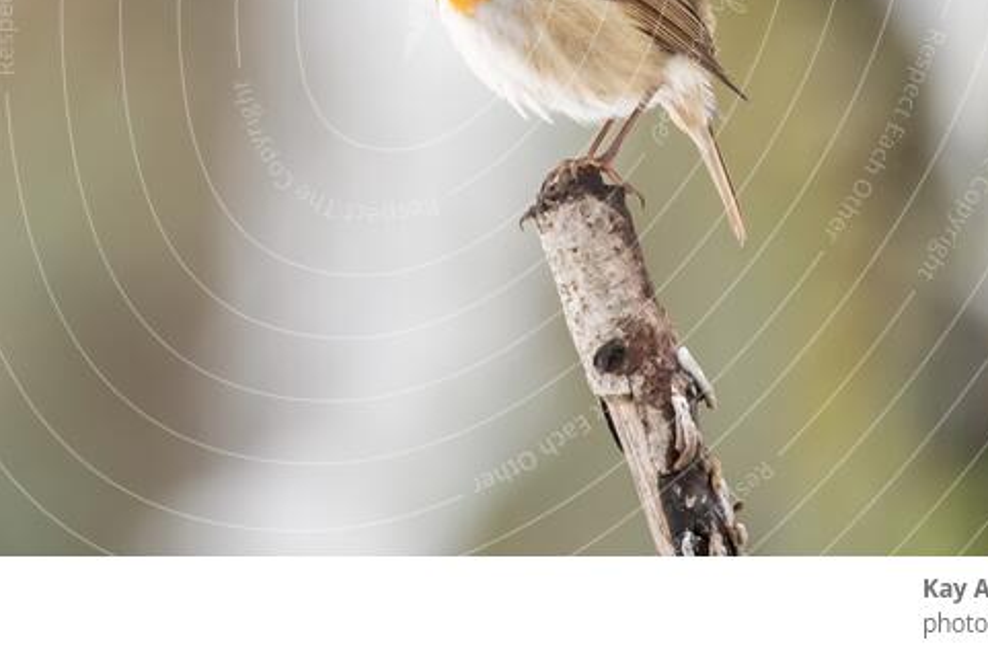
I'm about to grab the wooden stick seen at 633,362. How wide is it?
Around 0.026 m.
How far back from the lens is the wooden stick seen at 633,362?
Around 0.635 m.
